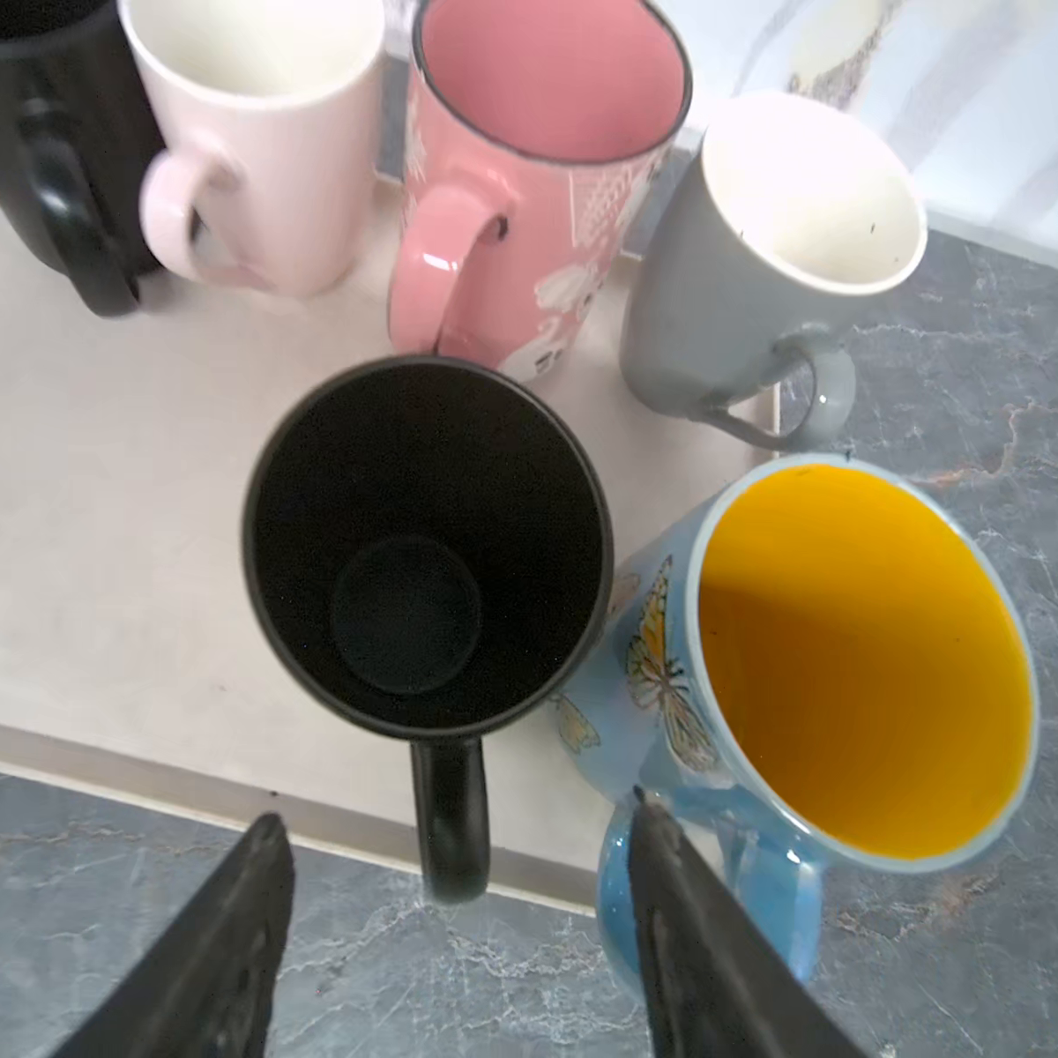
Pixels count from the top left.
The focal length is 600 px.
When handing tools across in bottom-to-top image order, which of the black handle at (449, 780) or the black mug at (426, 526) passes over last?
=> The black mug
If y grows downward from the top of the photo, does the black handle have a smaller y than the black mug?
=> No
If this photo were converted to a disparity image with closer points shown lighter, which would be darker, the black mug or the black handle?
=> The black mug
